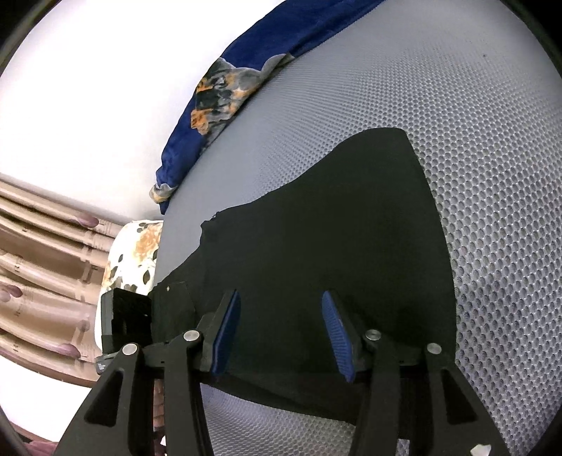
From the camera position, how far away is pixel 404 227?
10.8cm

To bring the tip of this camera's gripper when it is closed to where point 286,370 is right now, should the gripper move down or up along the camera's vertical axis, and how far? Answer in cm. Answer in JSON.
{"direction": "down", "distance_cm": 5.4}

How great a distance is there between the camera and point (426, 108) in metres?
0.117

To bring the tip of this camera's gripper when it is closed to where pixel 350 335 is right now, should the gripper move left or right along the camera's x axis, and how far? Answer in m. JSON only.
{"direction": "right", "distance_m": 0.025}

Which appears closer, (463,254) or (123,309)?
(463,254)

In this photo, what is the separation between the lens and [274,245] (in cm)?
19.7

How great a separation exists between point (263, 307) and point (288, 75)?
0.374 metres

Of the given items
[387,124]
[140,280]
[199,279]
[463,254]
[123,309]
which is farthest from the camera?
[140,280]

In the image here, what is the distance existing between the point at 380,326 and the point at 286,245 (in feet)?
0.345

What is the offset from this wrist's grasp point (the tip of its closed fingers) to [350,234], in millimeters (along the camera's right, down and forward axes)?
(43, -38, 2)

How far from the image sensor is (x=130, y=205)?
87.5cm

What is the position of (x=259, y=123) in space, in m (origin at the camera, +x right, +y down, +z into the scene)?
(-0.033, -0.189, 0.323)

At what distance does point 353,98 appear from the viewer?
17.9 cm

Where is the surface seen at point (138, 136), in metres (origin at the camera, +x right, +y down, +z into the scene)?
(-0.466, -0.335, 0.543)

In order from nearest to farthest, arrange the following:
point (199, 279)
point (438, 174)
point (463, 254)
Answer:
point (463, 254)
point (438, 174)
point (199, 279)

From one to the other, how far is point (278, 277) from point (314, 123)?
0.555ft

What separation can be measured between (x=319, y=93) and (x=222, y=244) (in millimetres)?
229

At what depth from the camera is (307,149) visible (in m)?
0.212

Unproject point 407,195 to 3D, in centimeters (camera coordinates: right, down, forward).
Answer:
(7.8, -2.6, 11.4)

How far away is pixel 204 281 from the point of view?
285 millimetres

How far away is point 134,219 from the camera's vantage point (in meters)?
0.991

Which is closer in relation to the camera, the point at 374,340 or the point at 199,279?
the point at 374,340

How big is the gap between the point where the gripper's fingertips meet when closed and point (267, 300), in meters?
0.059

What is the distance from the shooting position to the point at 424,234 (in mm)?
99

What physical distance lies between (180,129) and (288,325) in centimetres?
54.2

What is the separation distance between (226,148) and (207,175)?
7.7 cm

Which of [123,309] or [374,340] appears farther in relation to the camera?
[123,309]
